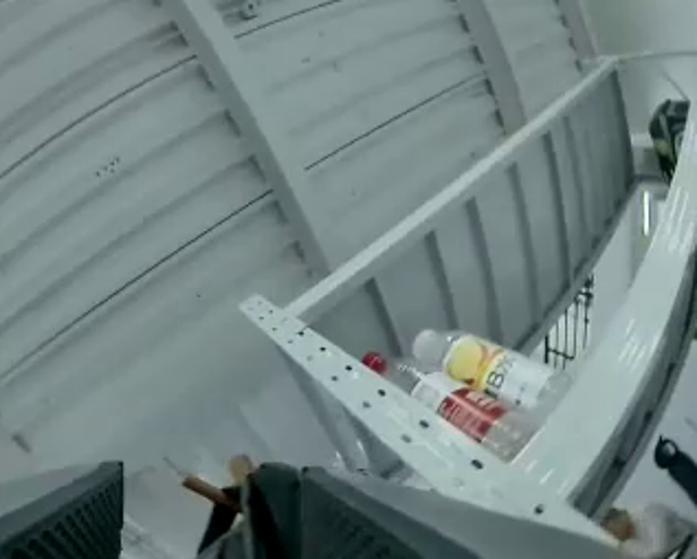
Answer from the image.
Prompt: The spot at <40, 144> is how far from the camera? Answer in a sentence.
Response: I'd say 86cm.

Prompt: The spot at <471, 240> is how far from the camera? Answer in a sentence.
Response: I'd say 76cm.

Prompt: The spot at <440, 240> is how far from the camera? Answer in a sentence.
Response: I'd say 70cm.

Prompt: The spot at <262, 9> is how far from the camera? Answer in a sentence.
Response: I'd say 127cm.

Prompt: The spot at <372, 174> is how far from the camera? Answer in a sentence.
Response: I'd say 176cm.

Prompt: The spot at <317, 122> is how far from the camera? Answer in a sentence.
Response: I'd say 154cm.

Prompt: Tell me the distance from the camera to the spot at <231, 276>. Tell me briefly.
Response: About 143cm.

Prompt: What's the length of the vector from the spot at <372, 174> to the spot at <262, 9>? Tell me briefly.
Response: Around 96cm.

